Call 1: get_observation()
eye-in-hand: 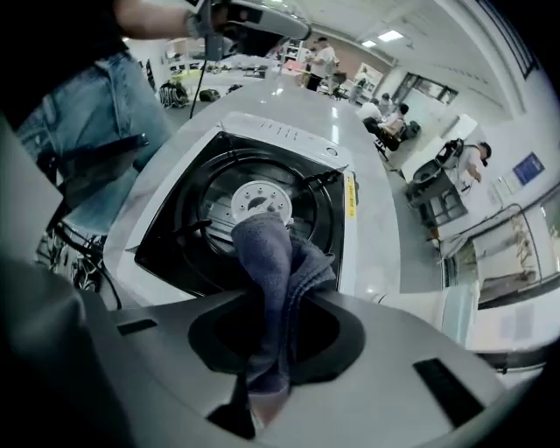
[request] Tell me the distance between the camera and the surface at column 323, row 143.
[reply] 21.9 cm.
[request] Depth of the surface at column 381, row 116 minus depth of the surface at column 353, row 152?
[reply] 158.8 cm.
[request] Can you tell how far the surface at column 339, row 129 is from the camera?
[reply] 44.5 cm.
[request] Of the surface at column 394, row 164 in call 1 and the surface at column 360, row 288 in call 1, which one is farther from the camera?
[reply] The surface at column 394, row 164 in call 1.
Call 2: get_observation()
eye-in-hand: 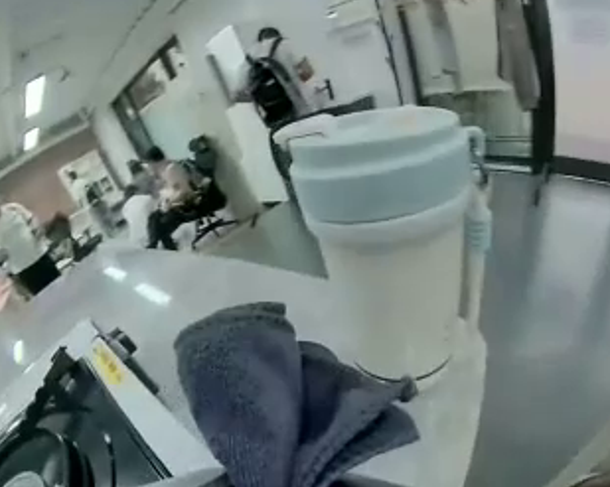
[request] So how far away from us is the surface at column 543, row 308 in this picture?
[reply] 110.3 cm.
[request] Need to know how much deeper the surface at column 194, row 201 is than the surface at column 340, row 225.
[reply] 299.6 cm.
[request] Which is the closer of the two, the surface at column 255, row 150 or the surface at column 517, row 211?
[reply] The surface at column 517, row 211.
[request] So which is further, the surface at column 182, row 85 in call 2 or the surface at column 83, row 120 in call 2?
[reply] The surface at column 83, row 120 in call 2.
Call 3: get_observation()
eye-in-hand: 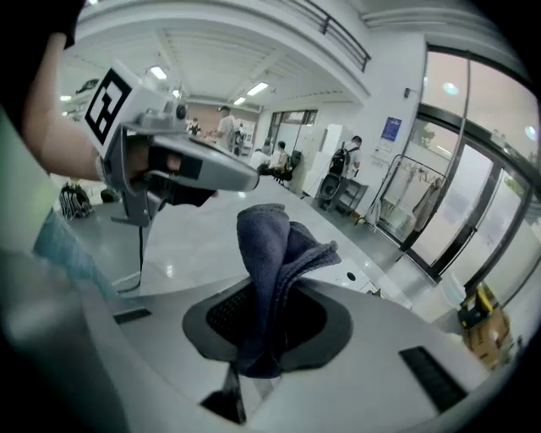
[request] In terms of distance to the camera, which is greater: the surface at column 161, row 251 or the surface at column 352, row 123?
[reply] The surface at column 352, row 123.
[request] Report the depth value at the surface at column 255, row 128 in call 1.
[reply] 19.9 cm.
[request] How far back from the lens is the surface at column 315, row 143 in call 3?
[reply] 266.5 cm.
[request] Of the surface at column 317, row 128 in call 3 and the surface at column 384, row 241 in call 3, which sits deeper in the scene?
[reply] The surface at column 317, row 128 in call 3.
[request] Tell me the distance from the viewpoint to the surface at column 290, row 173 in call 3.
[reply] 320.9 cm.
